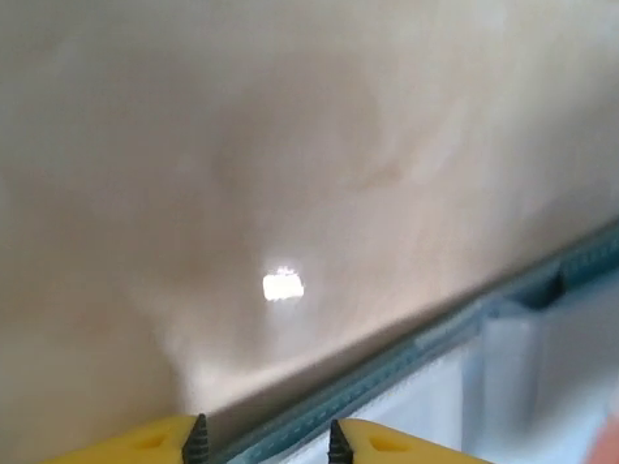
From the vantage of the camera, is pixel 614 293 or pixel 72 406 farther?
pixel 614 293

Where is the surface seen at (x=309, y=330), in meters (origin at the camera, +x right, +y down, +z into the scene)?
(0.000, 0.019, 0.101)

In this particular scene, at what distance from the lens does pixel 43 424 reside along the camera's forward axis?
8.0cm

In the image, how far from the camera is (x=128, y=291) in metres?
0.078

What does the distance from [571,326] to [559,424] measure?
1.44 inches

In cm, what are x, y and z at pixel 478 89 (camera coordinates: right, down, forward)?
(3.0, -2.6, 9.6)

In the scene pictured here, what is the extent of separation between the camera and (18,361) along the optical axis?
7.4cm

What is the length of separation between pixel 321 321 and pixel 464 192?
3.9 cm

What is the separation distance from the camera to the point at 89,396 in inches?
3.25

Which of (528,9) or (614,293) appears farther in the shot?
(614,293)

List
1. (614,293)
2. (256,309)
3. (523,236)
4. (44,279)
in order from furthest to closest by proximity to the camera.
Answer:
(614,293)
(523,236)
(256,309)
(44,279)

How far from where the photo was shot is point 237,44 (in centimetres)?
7.1

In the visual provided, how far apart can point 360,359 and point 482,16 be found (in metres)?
0.070

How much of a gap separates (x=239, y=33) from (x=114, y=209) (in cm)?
3.0

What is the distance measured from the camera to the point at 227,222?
8.2 cm

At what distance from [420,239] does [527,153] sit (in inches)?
1.14

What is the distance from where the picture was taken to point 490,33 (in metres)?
0.092

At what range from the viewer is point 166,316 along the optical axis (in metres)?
0.083

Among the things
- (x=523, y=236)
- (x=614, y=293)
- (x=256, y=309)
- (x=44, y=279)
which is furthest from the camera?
(x=614, y=293)

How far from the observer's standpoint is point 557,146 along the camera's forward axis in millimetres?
114

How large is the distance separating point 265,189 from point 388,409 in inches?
2.49

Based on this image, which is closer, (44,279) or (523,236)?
(44,279)

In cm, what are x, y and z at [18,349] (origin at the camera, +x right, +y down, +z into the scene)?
(-4.4, 1.8, 7.3)
